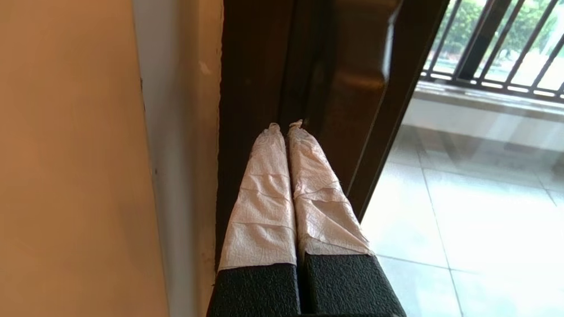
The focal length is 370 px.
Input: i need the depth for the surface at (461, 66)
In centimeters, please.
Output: I'd say 229.9 cm.
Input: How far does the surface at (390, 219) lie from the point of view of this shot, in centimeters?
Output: Roughly 177.9 cm from the viewpoint.
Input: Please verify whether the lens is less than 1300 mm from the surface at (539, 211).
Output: no
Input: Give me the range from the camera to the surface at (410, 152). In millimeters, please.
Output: Roughly 2187 mm.
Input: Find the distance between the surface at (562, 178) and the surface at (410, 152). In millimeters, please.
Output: Around 820 mm, point to point.
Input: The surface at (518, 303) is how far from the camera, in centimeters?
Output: About 150.5 cm.
